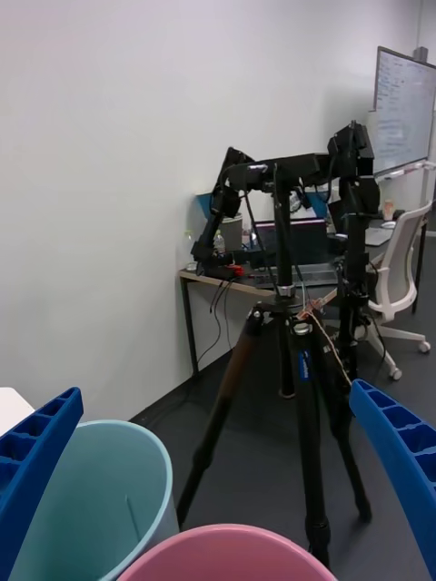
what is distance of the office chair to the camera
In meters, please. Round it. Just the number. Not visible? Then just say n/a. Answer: 2.0
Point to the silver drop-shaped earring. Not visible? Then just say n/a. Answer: n/a
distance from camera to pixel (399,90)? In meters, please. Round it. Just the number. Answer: 3.0
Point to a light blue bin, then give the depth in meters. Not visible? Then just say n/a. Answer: (101,509), 0.4 m
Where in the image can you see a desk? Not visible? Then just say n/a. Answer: (236,277)
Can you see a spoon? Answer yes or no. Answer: No
